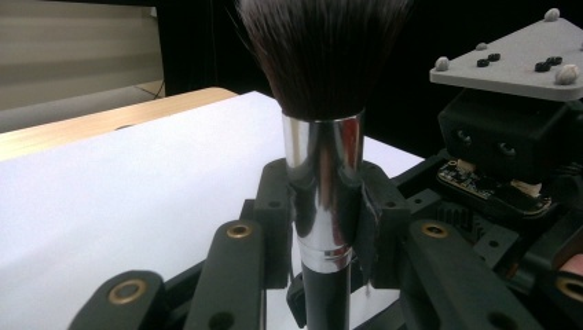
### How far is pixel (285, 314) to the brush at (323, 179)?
6.6 inches

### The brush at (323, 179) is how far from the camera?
3.2 inches

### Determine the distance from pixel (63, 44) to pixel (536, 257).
63.2 inches

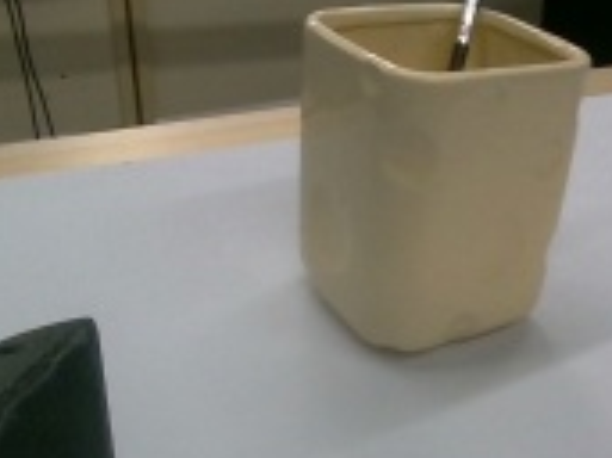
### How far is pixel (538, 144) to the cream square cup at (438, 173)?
1.5 inches

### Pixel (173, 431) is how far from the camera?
10.0 inches

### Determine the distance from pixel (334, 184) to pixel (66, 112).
51.7 inches

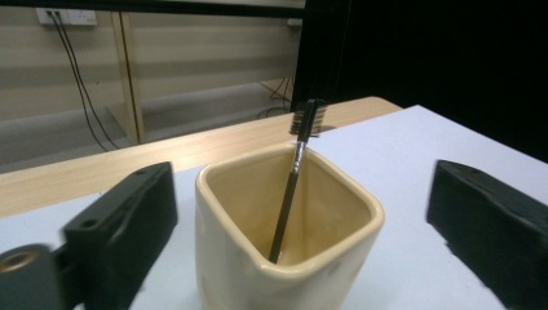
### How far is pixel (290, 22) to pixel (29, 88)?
50.4 inches

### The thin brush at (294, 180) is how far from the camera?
7.0 inches

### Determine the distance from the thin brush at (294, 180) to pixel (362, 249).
2.3 inches

